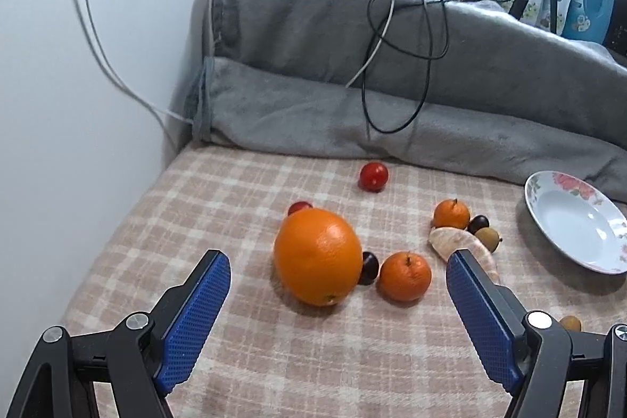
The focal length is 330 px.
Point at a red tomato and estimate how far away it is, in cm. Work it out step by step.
Location: (372, 177)
Edge pixels: (368, 192), (378, 161)
Span in the image = √((378 − 368)² + (192 − 161)²) = 33 px
Actual span ≈ 3.5 cm
Distance from the camera = focal length × actual span ÷ span in the image = 330 × 3.5 ÷ 33 = 35.0 cm
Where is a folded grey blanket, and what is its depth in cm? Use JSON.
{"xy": [451, 88], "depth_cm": 40.5}
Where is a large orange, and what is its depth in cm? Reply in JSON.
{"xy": [318, 257], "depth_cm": 21.1}
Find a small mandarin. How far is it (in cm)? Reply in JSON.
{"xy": [405, 276], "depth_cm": 23.7}
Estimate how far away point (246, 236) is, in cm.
28.3
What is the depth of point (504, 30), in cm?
35.2
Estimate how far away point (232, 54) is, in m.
0.401
